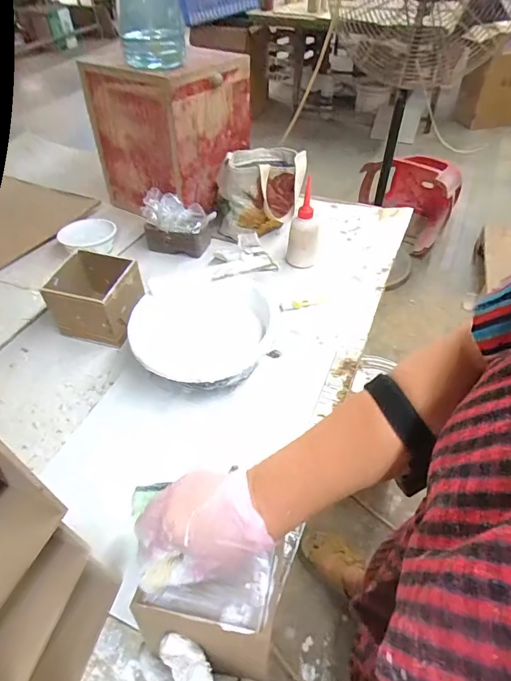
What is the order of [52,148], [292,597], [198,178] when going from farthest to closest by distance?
[52,148] → [292,597] → [198,178]

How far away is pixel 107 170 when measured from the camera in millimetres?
962

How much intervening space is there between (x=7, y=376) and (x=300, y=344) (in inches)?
18.67

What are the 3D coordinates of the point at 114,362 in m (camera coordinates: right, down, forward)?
(-0.232, 0.036, 0.684)

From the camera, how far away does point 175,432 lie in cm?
60.1

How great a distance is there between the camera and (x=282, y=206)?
2.972 ft

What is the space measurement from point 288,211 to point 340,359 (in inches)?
15.78

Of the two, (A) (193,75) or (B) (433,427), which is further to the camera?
(A) (193,75)

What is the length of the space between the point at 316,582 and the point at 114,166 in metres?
1.114

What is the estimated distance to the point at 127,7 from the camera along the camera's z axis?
733 mm

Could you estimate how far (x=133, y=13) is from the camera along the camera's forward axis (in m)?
0.740

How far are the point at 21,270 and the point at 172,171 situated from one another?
14.12 inches

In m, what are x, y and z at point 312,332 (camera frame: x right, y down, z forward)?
(0.097, -0.014, 0.710)

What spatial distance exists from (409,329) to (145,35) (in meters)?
1.322

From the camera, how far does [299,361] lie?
2.193 feet

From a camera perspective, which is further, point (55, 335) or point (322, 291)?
point (322, 291)

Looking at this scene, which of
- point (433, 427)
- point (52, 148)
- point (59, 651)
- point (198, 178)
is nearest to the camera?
point (433, 427)

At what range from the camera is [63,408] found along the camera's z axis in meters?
0.625

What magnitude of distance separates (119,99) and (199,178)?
0.207m

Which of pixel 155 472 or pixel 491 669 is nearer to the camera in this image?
pixel 491 669

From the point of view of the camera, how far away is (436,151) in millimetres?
2494

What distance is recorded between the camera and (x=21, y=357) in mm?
689

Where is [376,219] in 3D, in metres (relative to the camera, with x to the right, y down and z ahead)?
(0.284, -0.284, 0.981)
